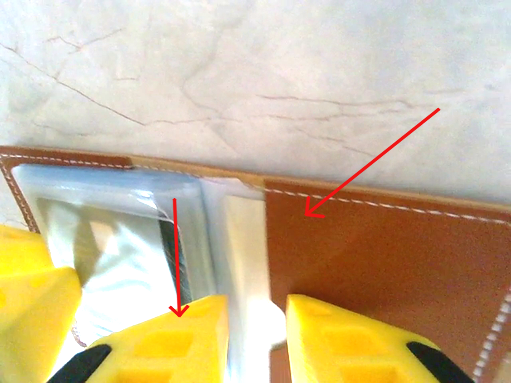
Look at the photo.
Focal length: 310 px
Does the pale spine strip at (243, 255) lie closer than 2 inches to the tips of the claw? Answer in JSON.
{"answer": true}
